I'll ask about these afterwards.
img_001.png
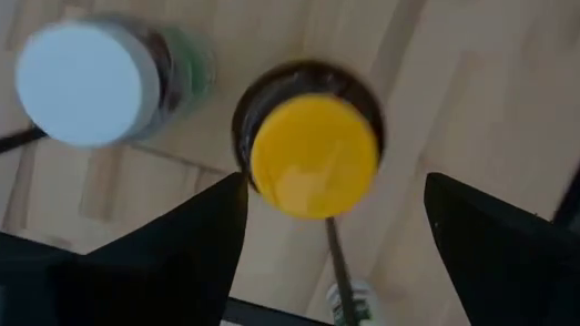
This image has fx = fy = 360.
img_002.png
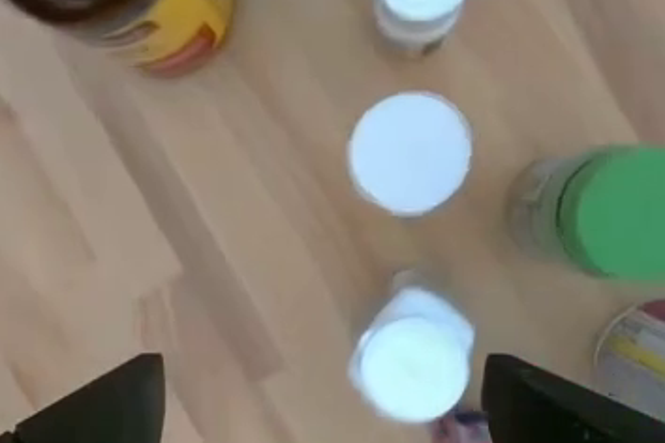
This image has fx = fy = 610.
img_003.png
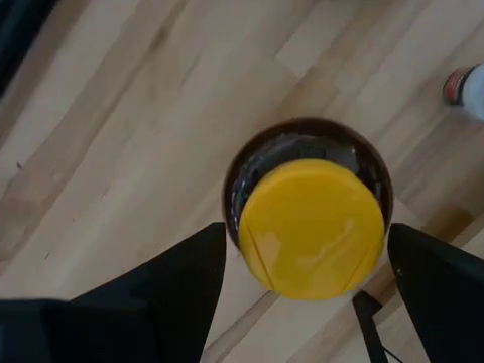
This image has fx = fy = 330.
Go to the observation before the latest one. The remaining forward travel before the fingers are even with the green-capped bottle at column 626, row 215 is 9.2 cm.
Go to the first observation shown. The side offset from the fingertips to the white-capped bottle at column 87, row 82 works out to 9.9 cm to the left.
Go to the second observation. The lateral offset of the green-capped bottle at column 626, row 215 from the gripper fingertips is 10.1 cm to the right.
